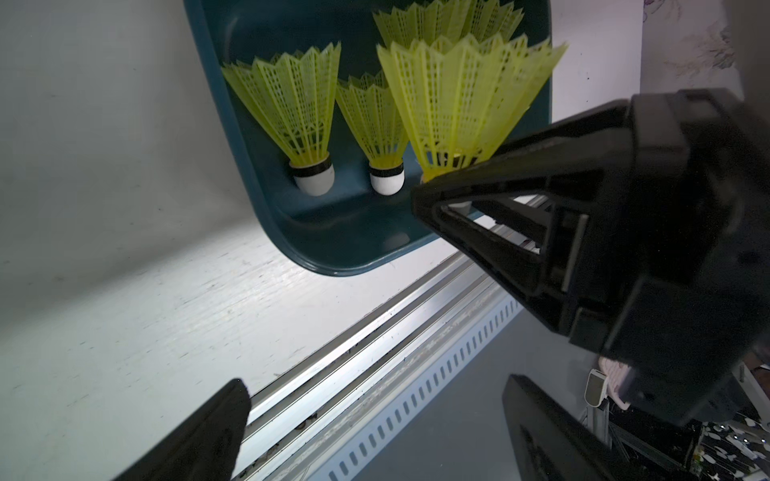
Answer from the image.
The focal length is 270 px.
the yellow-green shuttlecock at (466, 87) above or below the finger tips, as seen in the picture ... above
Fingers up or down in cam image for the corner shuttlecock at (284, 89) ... up
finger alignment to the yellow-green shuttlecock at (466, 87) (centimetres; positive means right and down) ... [+3.4, -8.9]
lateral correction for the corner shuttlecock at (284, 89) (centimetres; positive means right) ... -4.7
